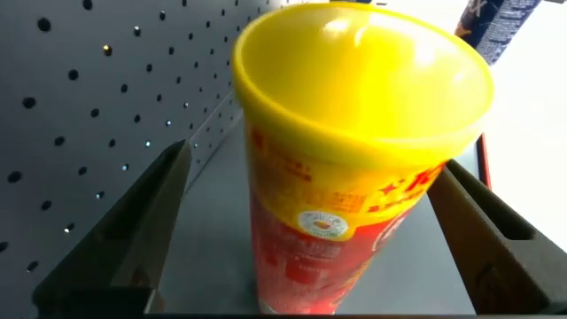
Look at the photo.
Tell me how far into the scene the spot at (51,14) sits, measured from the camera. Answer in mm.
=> 145 mm
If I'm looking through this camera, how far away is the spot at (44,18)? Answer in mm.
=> 142 mm
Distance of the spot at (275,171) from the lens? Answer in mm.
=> 83 mm
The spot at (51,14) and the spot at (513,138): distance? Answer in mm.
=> 477 mm
